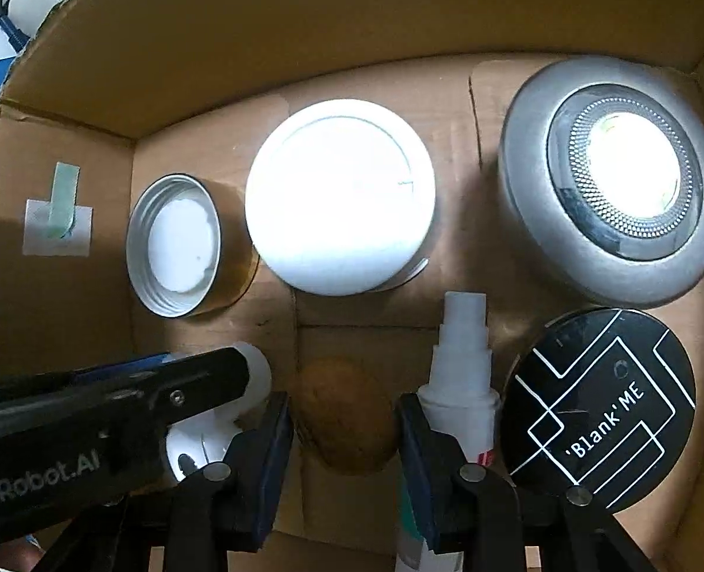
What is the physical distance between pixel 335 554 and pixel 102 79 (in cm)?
24.9

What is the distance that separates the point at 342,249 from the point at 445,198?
0.158 feet

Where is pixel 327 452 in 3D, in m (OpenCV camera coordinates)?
(-0.007, 0.050, 0.101)

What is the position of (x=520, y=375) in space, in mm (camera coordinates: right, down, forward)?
(57, 30, 111)

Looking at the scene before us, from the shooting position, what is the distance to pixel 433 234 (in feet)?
0.416

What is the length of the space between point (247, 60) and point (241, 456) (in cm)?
13.8

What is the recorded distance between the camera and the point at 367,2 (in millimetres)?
90

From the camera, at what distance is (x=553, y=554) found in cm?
5.2

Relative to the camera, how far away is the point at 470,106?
11.9cm

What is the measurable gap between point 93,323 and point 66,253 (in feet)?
0.133

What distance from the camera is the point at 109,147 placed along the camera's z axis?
6.26 inches

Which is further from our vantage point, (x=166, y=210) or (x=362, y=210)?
(x=166, y=210)

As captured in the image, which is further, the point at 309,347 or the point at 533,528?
the point at 309,347

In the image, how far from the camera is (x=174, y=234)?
0.134 meters

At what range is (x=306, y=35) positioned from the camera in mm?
106

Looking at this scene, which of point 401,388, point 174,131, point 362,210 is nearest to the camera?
point 362,210

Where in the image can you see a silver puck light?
[616,181]

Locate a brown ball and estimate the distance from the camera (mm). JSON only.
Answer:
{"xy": [346, 416], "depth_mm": 100}

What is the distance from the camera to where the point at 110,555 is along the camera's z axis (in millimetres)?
43
